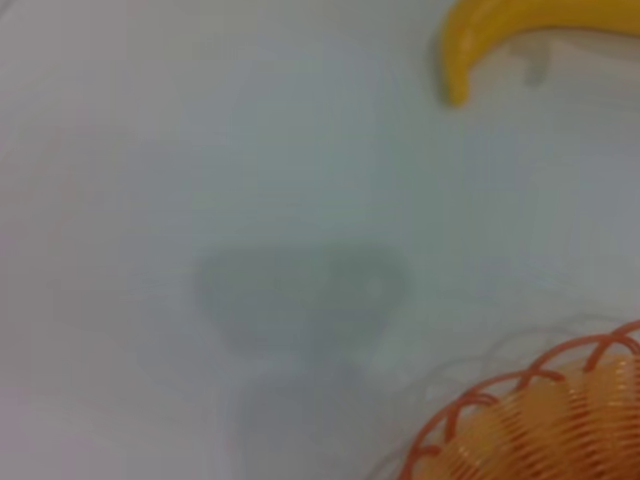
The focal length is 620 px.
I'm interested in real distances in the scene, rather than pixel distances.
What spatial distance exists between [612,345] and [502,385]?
56 mm

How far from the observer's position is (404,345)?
30.5 cm

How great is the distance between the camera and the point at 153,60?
1.367 ft

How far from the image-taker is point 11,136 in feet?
1.284

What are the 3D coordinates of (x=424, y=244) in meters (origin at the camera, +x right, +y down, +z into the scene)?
(0.056, 0.002, 0.334)

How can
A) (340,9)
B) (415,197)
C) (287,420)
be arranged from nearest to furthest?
(287,420)
(415,197)
(340,9)

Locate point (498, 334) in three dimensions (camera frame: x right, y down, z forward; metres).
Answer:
(0.087, 0.046, 0.305)

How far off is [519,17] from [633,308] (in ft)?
0.623

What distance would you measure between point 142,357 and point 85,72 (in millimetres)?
210

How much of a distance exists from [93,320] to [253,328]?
0.084m

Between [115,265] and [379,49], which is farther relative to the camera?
[379,49]

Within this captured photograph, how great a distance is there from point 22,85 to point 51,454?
247 millimetres

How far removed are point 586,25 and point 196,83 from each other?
24.8cm

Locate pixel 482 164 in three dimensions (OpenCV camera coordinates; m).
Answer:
(0.093, -0.043, 0.357)

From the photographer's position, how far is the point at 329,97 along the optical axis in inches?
15.40

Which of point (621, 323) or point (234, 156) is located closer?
point (621, 323)

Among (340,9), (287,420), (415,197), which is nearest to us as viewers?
(287,420)

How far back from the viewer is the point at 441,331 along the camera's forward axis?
307 millimetres

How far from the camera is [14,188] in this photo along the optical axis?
0.370 meters

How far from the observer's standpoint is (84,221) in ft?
1.165

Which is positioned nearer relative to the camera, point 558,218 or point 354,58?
point 558,218

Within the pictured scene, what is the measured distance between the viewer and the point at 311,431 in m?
0.286

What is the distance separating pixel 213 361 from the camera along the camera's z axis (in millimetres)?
307
